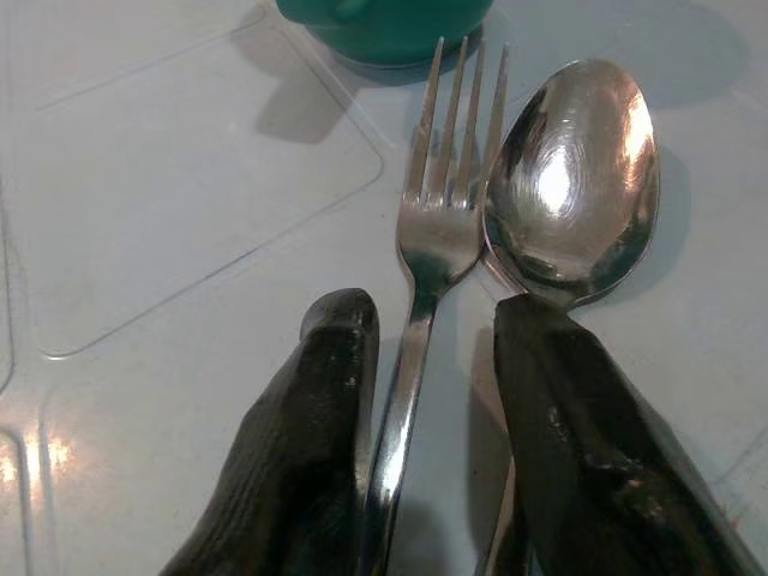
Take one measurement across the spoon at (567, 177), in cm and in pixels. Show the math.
Physical size ≈ 4.1 cm
Edge pixels: (500, 150), (655, 213)
Size in pixels = sqrt((655 - 500)^2 + (213 - 150)^2) = 167 px
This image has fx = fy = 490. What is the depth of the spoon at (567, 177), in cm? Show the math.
Depth = focal length * physical size / size in pixels = 490 * 4.1 / 167 = 12.0 cm
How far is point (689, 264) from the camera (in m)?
0.114
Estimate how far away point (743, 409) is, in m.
0.098
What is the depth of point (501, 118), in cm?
14.0
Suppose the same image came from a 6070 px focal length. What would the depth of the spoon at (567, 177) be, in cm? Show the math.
Depth = focal length * physical size / size in pixels = 6070 * 4.1 / 167 = 149.0 cm
